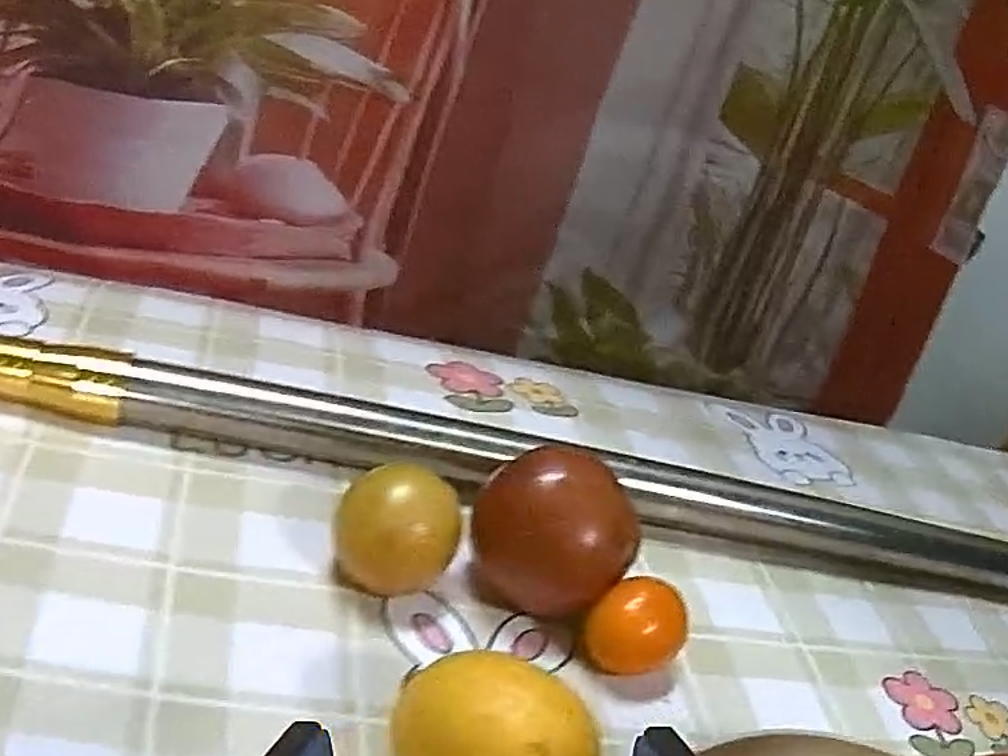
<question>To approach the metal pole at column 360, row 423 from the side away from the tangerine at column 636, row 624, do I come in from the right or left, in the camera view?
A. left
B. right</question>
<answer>A. left</answer>
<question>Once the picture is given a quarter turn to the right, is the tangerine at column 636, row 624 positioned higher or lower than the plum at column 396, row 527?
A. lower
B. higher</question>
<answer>A. lower</answer>
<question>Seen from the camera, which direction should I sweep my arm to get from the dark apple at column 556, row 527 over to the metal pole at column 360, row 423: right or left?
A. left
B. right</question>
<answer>A. left</answer>
